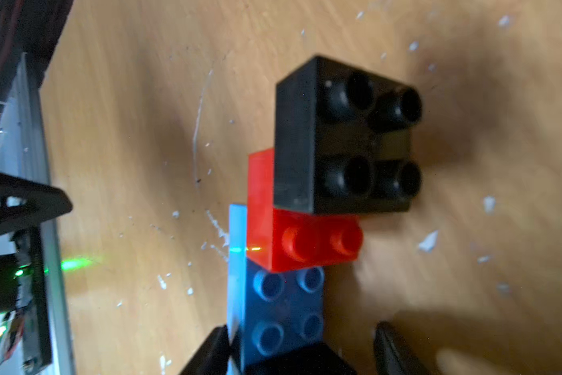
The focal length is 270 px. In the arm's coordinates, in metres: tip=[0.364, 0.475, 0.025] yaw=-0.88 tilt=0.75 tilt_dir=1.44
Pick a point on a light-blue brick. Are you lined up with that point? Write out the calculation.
Light-blue brick: pixel (281, 305)
Spot straight below the gripper: (295, 339)
Error right in the image ≈ 0.001 m
Error up in the image ≈ 0.014 m
Image right, in the arm's axes = (cos(yaw), sin(yaw)) = (cos(-0.88), sin(-0.88)) = (0.637, -0.771)
Image up, in the arm's axes = (-sin(yaw), cos(yaw)) = (0.771, 0.637)
Move = error right × image right + error up × image up = 0.001 × (0.637, -0.771) + 0.014 × (0.771, 0.637) = (0.011, 0.008) m
New position = tip + move = (0.364, 0.475) + (0.011, 0.008) = (0.375, 0.483) m
Length of the move = √(0.011² + 0.008²) = 0.014 m
Lined up (within 0.02 m)? 0.014 < 0.02, so yes
